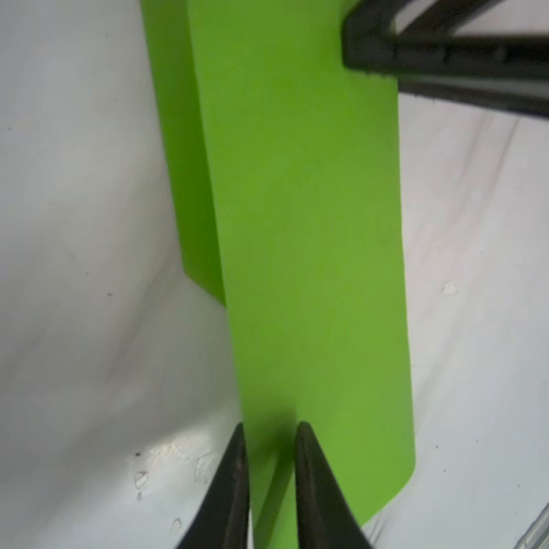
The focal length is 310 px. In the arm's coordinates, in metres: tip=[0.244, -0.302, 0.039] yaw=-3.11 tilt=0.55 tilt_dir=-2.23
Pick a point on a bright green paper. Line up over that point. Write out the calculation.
Bright green paper: at (298, 119)
Going straight down, the gripper lands at: (271, 445)
Error right in the image ≈ 0.010 m
Error up in the image ≈ 0.093 m
Image right, in the arm's axes = (cos(yaw), sin(yaw)) = (cos(-3.11), sin(-3.11)) = (-1.000, -0.032)
Image up, in the arm's axes = (-sin(yaw), cos(yaw)) = (0.032, -1.000)
Move = error right × image right + error up × image up = 0.010 × (-1.000, -0.032) + 0.093 × (0.032, -1.000) = (-0.007, -0.093) m
Goal = tip + move = (0.244, -0.302) + (-0.007, -0.093) = (0.237, -0.395) m
Distance to move = √((-0.007)² + (-0.093)²) = 0.093 m
Lined up before moving (within 0.02 m)? 0.093 ≥ 0.02, so no
